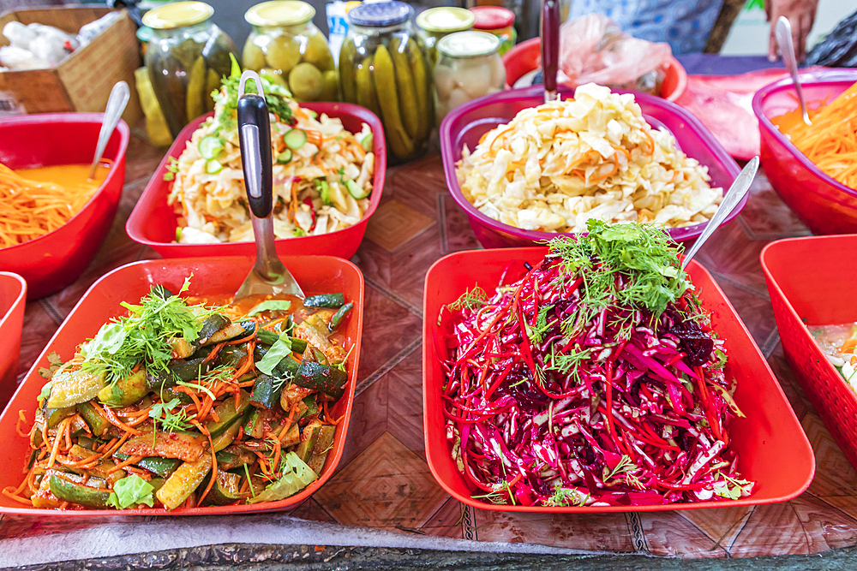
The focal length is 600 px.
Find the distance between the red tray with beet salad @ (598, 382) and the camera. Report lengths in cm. From the viewpoint of this photo, the red tray with beet salad @ (598, 382) is 44.3 centimetres away.
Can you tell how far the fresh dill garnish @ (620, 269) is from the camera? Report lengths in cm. The fresh dill garnish @ (620, 269) lies at roughly 42.5 centimetres from the camera.
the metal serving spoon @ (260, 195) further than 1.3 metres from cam No.
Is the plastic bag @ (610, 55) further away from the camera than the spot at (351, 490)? Yes.
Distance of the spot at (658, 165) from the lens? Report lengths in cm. From the lens, the spot at (658, 165) is about 61.7 centimetres away.
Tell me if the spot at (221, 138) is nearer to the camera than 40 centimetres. No.
